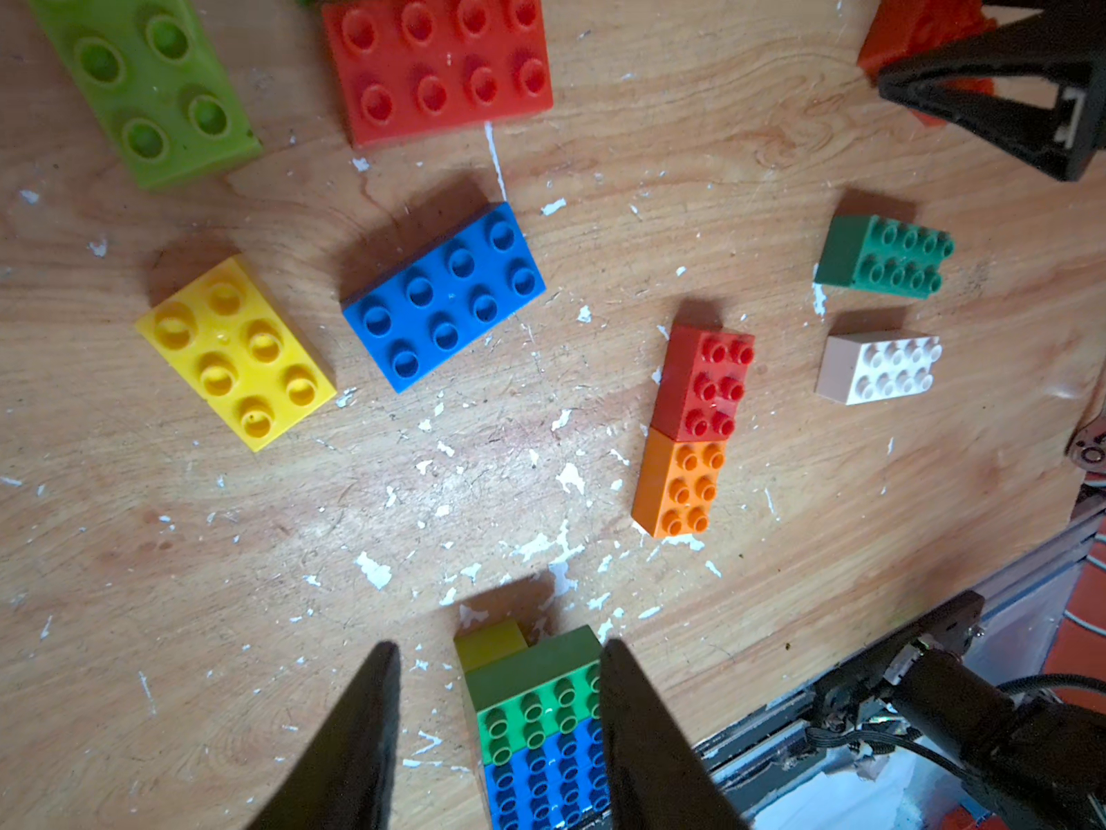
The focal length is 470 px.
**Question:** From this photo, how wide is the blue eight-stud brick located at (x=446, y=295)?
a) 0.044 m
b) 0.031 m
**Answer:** b)

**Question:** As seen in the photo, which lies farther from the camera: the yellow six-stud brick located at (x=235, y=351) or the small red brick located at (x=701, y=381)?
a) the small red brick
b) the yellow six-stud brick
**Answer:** a)

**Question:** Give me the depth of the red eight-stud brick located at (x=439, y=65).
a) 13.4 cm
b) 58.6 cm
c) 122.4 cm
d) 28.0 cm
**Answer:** a)

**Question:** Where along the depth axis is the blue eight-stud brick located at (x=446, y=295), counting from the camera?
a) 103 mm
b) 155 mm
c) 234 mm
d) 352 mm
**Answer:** b)

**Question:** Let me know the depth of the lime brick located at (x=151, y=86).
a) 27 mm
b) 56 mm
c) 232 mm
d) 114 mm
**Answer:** d)

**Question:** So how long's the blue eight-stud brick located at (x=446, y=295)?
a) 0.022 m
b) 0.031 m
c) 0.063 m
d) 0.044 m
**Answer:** c)

